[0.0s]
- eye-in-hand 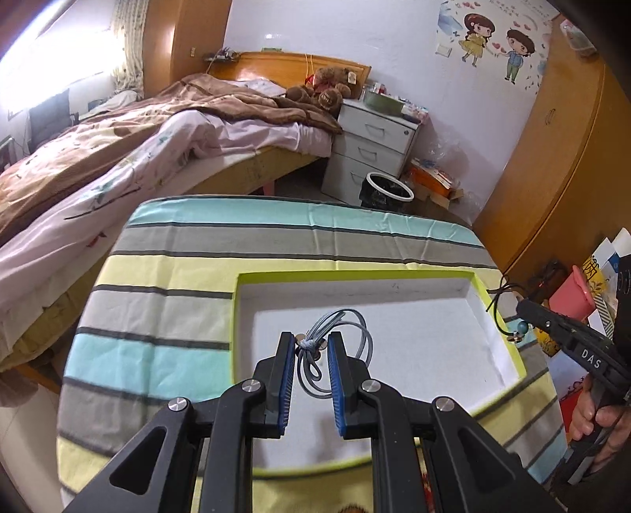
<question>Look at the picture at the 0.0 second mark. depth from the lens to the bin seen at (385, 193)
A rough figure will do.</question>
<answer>It's about 96 centimetres away.</answer>
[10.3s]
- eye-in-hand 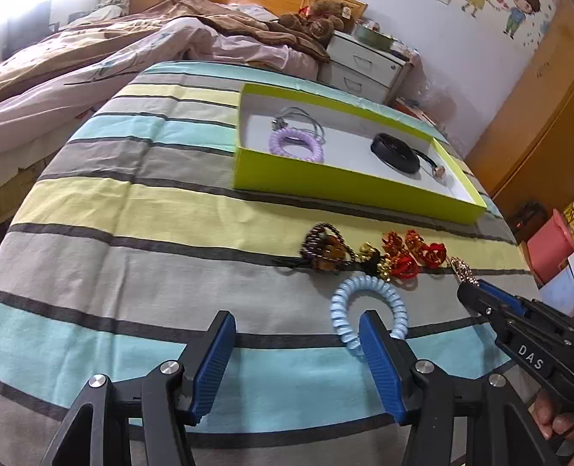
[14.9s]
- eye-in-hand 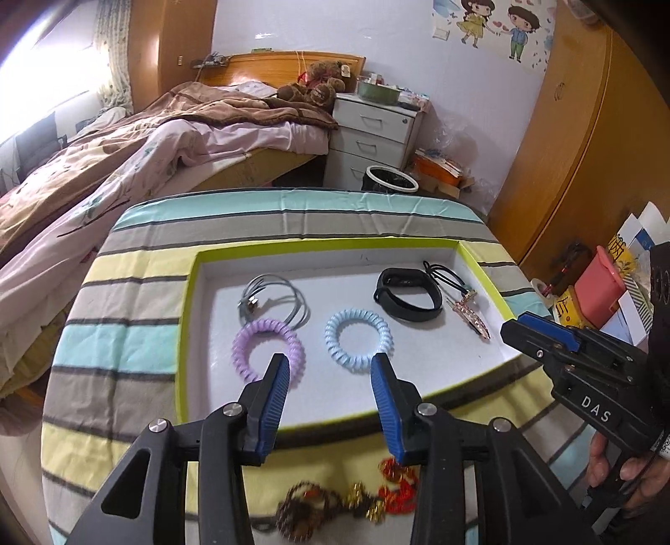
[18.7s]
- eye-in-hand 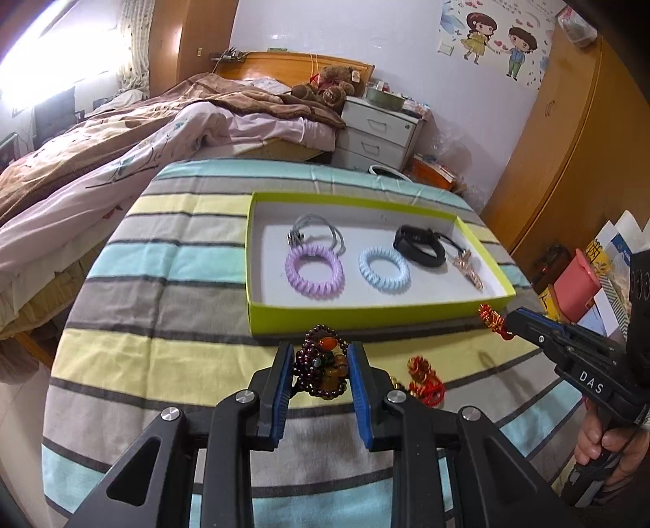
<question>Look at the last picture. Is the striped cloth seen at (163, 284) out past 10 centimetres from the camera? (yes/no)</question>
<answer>Yes.</answer>
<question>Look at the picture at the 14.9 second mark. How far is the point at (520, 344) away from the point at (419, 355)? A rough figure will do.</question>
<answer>It's about 9 centimetres.</answer>
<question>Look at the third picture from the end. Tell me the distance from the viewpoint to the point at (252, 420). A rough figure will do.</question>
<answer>10 centimetres from the camera.</answer>
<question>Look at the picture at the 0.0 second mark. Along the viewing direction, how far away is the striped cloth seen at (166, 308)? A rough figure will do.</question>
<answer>The camera is 19 centimetres from the striped cloth seen at (166, 308).</answer>
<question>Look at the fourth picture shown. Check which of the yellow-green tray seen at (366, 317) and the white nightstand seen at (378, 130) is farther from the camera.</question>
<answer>The white nightstand is further away.</answer>
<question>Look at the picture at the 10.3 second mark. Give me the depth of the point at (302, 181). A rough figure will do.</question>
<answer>It's roughly 19 centimetres from the lens.</answer>
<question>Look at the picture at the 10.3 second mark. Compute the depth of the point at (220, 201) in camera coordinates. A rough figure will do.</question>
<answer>I'd estimate 18 centimetres.</answer>
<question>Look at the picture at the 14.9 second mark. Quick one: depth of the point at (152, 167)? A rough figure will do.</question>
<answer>45 centimetres from the camera.</answer>
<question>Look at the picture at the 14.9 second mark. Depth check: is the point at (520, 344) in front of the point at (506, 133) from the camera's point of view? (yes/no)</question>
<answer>Yes.</answer>
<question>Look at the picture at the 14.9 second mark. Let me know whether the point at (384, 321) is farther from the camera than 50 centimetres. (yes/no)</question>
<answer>No.</answer>
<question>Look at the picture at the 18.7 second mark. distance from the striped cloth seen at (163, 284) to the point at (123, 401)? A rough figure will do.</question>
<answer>That's roughly 10 centimetres.</answer>
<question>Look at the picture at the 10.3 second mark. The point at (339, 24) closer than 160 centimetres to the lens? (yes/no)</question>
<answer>Yes.</answer>
